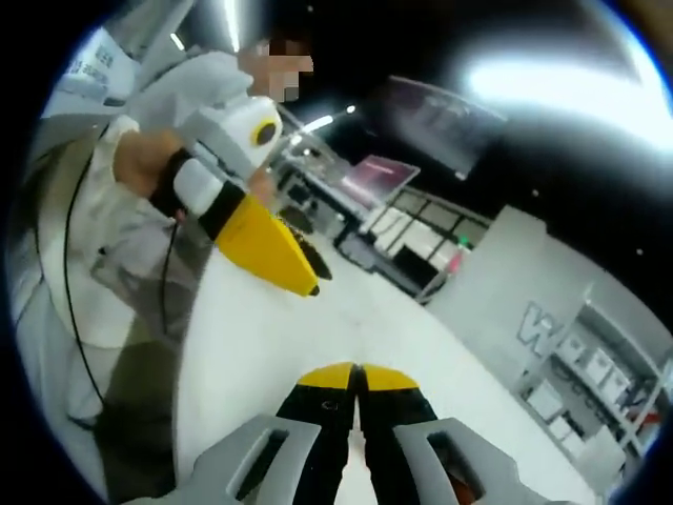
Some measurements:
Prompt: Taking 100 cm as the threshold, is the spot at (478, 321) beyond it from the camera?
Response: Yes

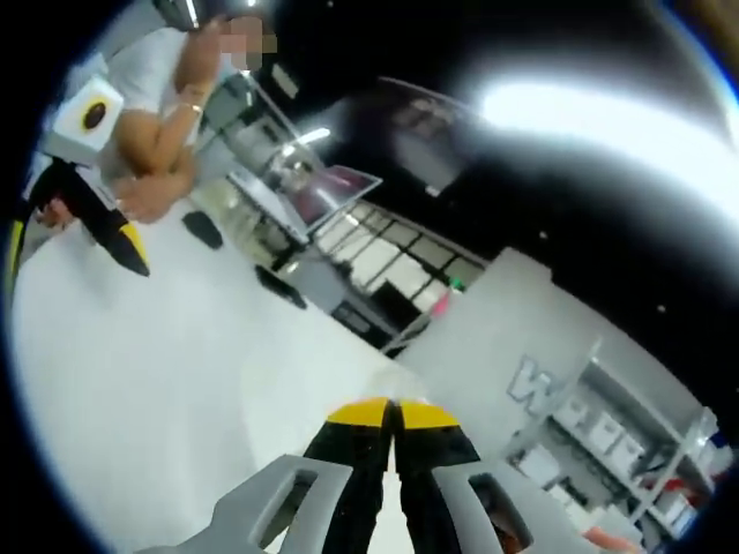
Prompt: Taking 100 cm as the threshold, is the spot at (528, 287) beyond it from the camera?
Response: Yes

